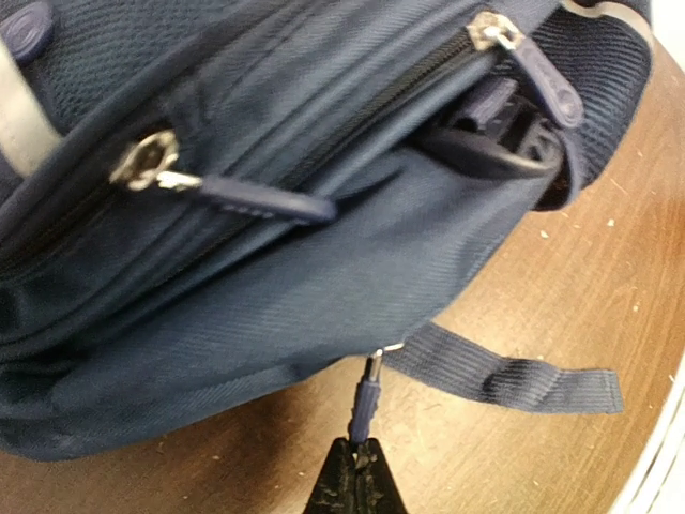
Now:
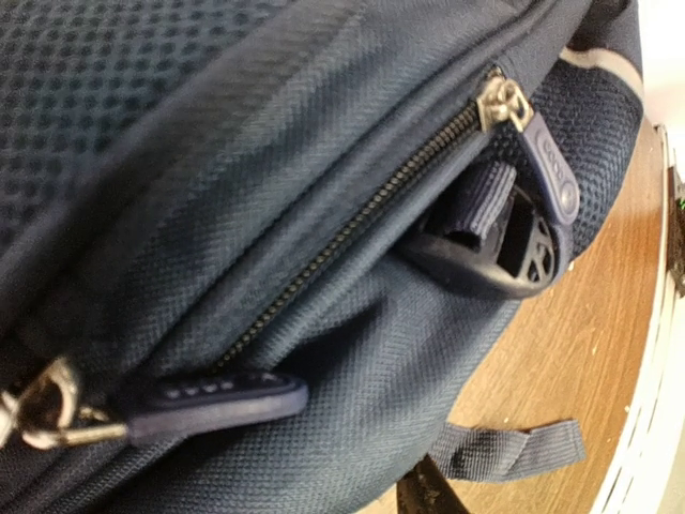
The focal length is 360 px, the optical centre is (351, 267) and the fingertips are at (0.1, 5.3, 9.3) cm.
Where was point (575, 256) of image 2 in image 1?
[591, 177]
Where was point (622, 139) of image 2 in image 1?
[629, 73]
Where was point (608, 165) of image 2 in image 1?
[615, 93]
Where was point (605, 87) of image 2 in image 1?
[611, 30]
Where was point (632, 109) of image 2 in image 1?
[637, 49]
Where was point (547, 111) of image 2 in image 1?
[551, 48]
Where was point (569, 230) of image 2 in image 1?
[578, 141]
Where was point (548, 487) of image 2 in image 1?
[583, 440]
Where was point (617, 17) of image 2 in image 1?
out of view
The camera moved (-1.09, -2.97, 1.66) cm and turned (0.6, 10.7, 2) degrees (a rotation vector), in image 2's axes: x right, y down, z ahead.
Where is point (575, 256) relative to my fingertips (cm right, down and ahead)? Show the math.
Match in image 1: (591, 177)
Lens distortion: too large to triangulate
Depth: about 9.6 cm
Right of the camera: about 6.9 cm
Down from the camera: about -0.4 cm
Offset = (right, down, depth) - fingertips = (6.9, -0.4, 9.6) - (0.1, 5.3, 9.3) = (6.8, -5.7, 0.3) cm
Between the fingers? no
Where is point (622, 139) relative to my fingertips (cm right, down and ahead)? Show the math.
Match in image 1: (629, 73)
Lens distortion: too large to triangulate
Depth: about 9.2 cm
Right of the camera: about 9.1 cm
Down from the camera: about -4.3 cm
Offset = (right, down, depth) - fingertips = (9.1, -4.3, 9.2) - (0.1, 5.3, 9.3) = (9.0, -9.6, -0.1) cm
Between the fingers? no
